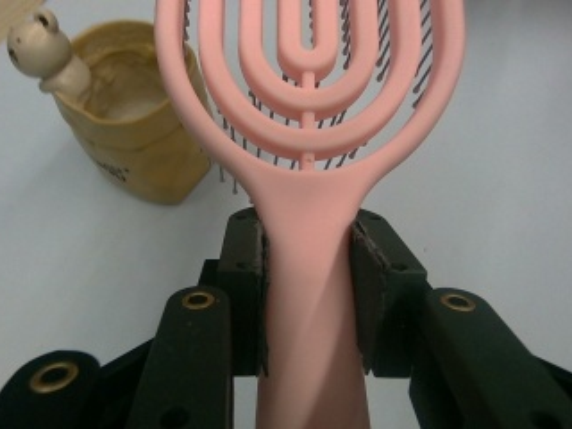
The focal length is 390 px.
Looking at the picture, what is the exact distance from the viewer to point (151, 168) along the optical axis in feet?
0.668

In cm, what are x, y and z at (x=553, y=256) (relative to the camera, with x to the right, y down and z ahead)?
(14.9, 2.3, 22.1)

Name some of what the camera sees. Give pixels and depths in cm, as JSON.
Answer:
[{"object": "pink hairbrush", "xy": [311, 134], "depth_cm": 8.3}, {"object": "little figurine", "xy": [43, 43], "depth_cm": 16.7}, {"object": "yellow cup", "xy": [129, 126], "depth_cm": 17.5}]

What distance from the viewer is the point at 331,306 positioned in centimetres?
7.6

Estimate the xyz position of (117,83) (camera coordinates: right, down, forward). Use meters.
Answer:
(-0.103, -0.080, 0.230)

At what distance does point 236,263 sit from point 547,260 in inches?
8.53

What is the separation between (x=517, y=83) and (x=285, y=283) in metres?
0.286

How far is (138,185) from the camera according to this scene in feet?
0.714

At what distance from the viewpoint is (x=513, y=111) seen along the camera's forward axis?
271 millimetres

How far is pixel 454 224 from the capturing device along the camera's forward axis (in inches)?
9.13

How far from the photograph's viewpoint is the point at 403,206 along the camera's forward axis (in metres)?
0.238

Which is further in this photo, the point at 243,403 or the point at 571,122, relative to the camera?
the point at 571,122

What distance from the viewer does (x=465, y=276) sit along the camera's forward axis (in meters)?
0.217

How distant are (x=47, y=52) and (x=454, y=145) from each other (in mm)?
237

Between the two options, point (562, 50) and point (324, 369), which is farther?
point (562, 50)

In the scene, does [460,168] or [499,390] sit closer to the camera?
[499,390]

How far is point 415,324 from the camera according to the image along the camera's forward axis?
66mm

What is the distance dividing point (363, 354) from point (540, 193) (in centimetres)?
22.1
